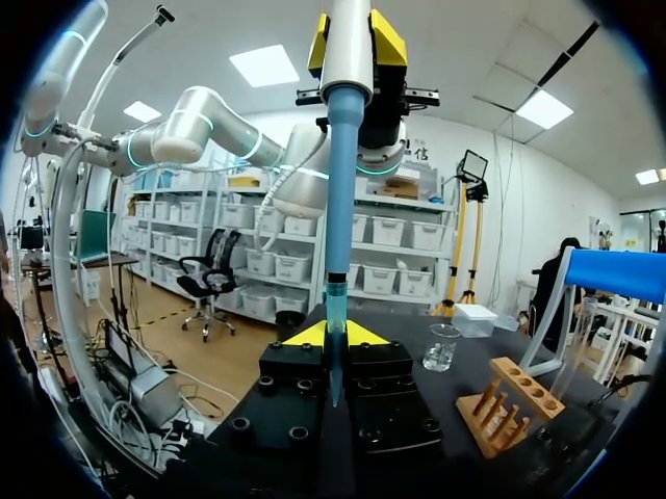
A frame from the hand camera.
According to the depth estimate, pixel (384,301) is 2.1m from the camera.
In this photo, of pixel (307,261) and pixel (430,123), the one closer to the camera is pixel (307,261).
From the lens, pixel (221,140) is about 0.5m away.
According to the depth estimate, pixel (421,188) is 2.3m from the camera.
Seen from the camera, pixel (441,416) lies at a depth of 0.2m.
